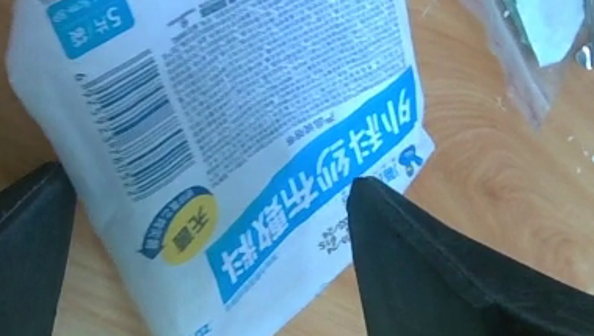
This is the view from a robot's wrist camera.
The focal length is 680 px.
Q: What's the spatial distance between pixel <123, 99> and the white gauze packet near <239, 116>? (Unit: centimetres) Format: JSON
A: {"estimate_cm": 3.1}
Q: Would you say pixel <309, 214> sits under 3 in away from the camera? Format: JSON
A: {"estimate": false}
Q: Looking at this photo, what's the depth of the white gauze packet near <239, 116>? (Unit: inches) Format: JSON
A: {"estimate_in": 6.0}
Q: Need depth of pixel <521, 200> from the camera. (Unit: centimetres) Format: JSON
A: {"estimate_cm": 27.2}
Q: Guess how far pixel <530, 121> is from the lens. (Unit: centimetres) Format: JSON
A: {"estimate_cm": 25.1}
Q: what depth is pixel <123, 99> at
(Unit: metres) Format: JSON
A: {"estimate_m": 0.129}
